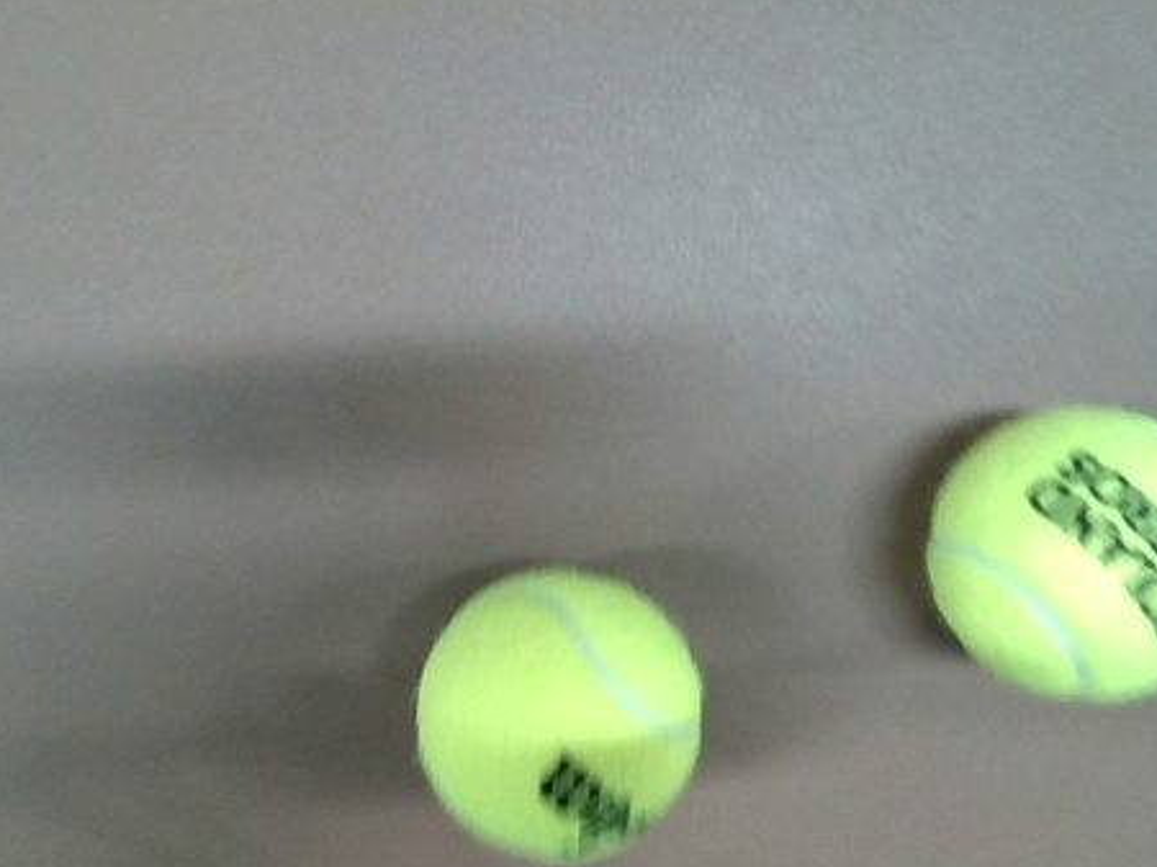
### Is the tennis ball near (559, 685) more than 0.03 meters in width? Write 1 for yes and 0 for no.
1

